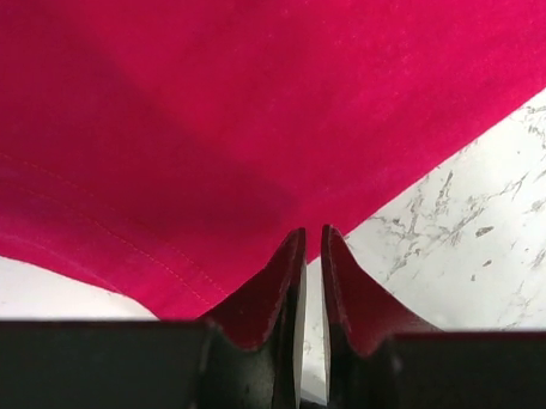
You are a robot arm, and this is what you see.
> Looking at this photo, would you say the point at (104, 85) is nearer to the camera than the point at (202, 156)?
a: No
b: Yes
b
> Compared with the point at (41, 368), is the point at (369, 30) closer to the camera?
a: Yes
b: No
b
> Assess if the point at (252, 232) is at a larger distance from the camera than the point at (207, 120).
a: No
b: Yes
b
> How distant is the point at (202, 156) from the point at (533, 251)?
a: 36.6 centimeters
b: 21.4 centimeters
b
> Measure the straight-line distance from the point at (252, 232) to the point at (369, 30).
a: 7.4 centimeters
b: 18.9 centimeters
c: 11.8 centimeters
a
